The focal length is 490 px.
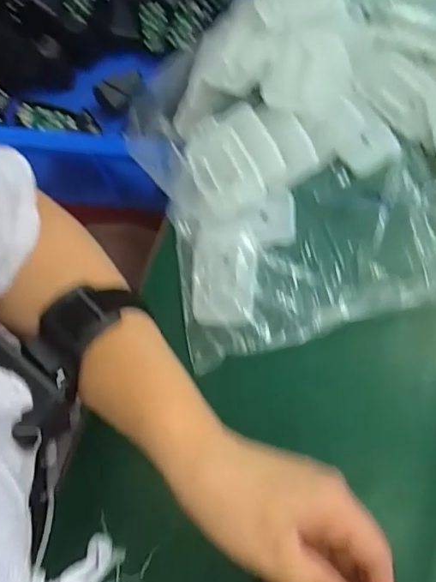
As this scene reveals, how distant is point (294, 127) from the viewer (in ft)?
1.232

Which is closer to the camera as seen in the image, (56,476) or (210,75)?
(56,476)

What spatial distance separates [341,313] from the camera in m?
0.332

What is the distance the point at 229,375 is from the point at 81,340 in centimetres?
13.3

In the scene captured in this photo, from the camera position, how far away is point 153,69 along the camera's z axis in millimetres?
724

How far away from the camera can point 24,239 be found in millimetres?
287

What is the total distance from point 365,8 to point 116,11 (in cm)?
46.4

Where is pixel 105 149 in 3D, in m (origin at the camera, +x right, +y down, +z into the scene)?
(-0.114, -0.145, 0.530)

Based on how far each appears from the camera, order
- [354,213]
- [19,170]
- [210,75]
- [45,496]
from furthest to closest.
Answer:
[210,75] → [354,213] → [45,496] → [19,170]

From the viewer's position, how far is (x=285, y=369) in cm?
36.0

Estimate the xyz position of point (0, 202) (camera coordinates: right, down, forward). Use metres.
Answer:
(-0.113, -0.045, 0.269)

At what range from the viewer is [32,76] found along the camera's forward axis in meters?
0.697

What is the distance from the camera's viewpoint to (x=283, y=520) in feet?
0.707

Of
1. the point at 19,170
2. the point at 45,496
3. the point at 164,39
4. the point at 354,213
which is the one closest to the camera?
the point at 19,170

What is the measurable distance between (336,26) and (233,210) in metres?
0.160

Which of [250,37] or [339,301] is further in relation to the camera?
[250,37]

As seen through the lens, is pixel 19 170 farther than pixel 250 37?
No

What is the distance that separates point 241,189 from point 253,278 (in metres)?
0.071

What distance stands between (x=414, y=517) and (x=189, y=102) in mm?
365

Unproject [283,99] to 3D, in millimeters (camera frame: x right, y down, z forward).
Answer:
(51, -143, 380)

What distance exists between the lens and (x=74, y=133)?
53.0 centimetres

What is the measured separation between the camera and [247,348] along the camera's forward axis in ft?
1.097

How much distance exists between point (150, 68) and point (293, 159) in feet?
1.435
